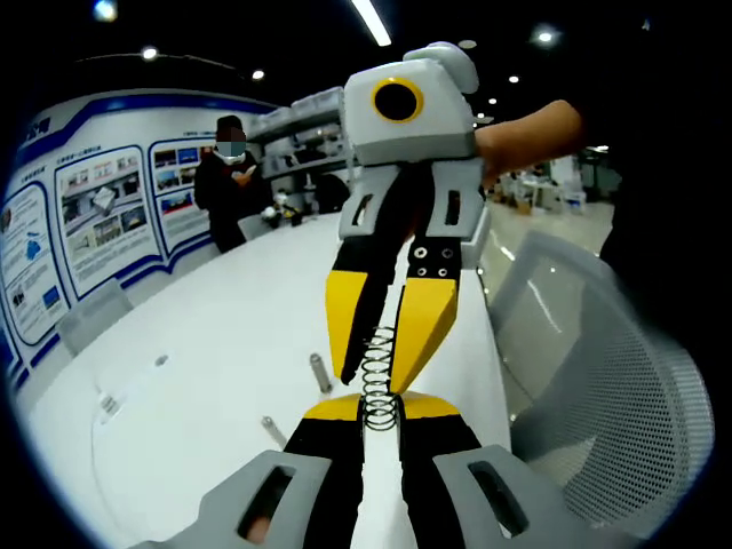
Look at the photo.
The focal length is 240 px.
<question>Can you see whether the point at x=399, y=376 or the point at x=294, y=222 is farther from the camera?</question>
<answer>The point at x=294, y=222 sits farther back.</answer>
<question>what's the real distance the point at x=294, y=222 to the point at x=172, y=241
In centimeters, please.</question>
<answer>Looks like 133.6cm.</answer>
<question>From the camera, how far is the point at x=515, y=206? In centimeters, please.</question>
<answer>The point at x=515, y=206 sits about 440.5cm away.</answer>
<question>distance camera the point at x=172, y=241
In centimeters, please.</question>
<answer>About 164.1cm from the camera.</answer>
<question>Which is nearer to us in this shot, the point at x=535, y=340 or the point at x=358, y=190?</question>
<answer>It's the point at x=358, y=190.</answer>
<question>Depth estimate for the point at x=468, y=254, please. In centimeters, please.</question>
<answer>Depth: 10.3cm.</answer>
